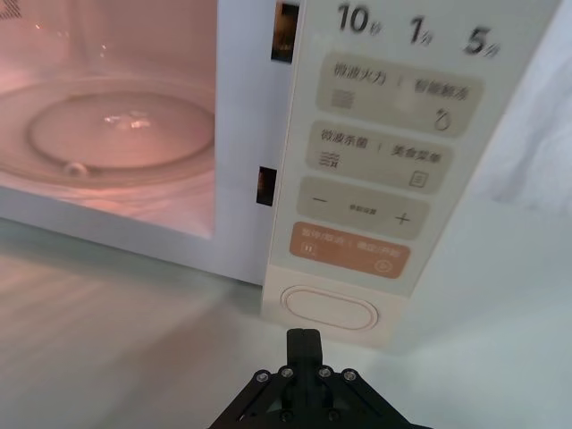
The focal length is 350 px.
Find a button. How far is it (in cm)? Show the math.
Position in the image: (324, 307)
Endpoints: (281, 295), (377, 321)
Span in pixels = sqrt((377 - 281)^2 + (321 - 295)^2) = 99 px
Real span: about 5.8 cm
Depth = focal length * real span / span in pixels = 350 * 5.8 / 99 = 20.5 cm
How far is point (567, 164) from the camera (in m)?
0.45
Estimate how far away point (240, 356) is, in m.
0.22
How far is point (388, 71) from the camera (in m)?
0.13
